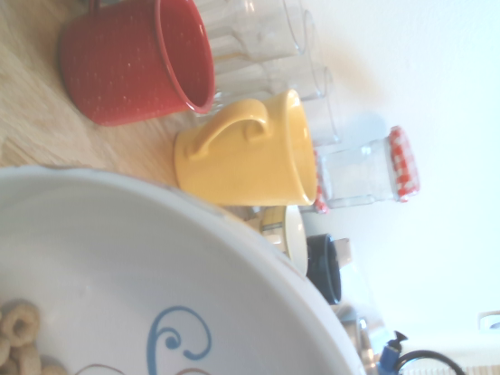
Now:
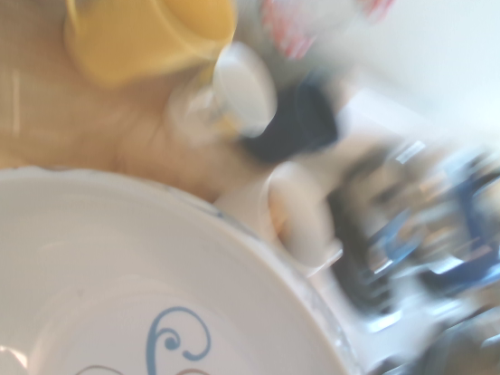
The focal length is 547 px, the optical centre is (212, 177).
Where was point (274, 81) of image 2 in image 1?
hidden
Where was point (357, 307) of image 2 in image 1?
out of view
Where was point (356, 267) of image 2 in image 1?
out of view
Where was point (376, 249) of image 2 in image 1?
out of view
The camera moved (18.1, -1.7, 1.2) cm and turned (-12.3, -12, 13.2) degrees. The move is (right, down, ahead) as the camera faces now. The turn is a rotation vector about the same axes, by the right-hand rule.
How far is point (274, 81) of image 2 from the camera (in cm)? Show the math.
In image 1: hidden, so can't triangulate
Depth ≈ 76.8 cm
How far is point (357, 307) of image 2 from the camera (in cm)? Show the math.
In image 1: out of view, so can't triangulate
Depth ≈ 72.3 cm
